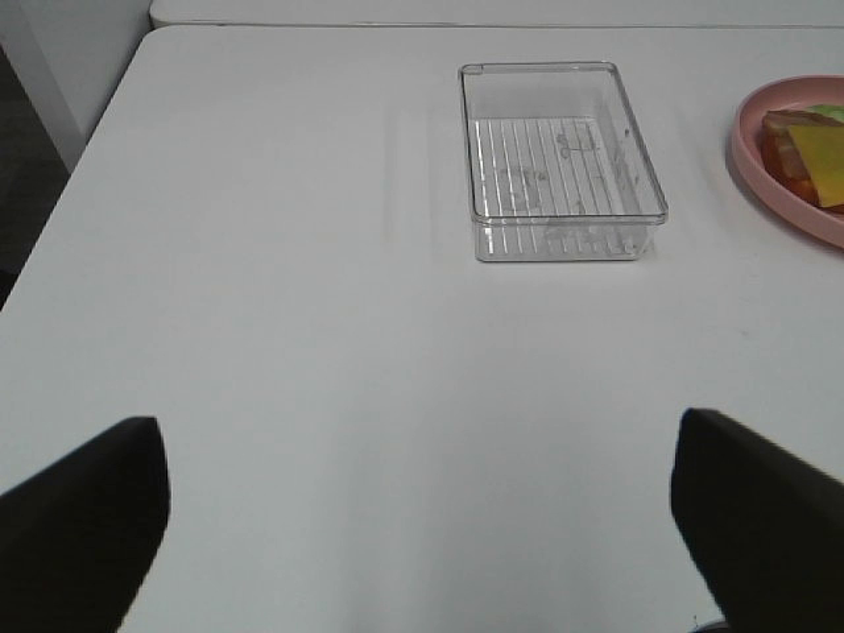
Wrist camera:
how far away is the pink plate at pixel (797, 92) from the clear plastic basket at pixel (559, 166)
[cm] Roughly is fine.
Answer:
23cm
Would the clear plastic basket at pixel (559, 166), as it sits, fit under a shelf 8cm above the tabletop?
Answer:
yes
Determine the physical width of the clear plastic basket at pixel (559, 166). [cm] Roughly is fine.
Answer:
14cm
